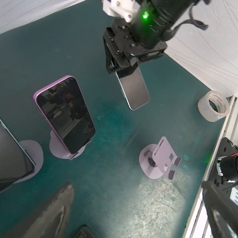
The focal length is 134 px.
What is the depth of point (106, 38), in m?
0.230
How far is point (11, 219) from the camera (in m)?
0.256
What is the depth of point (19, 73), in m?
0.367
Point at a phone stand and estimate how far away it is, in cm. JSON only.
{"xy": [161, 160], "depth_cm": 29.9}
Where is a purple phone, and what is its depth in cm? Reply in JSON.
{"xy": [64, 115], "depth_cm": 23.5}
